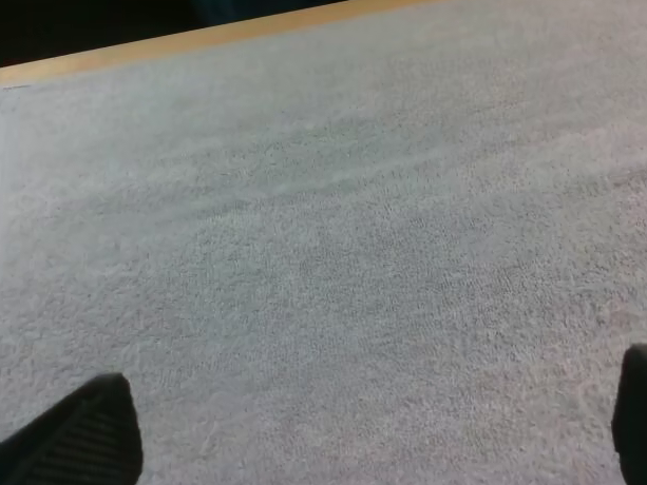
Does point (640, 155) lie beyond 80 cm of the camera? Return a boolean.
false
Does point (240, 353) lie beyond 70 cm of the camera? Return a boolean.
false
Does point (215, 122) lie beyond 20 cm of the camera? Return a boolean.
true
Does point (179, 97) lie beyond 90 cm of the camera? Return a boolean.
false
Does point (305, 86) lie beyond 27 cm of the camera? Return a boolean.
true
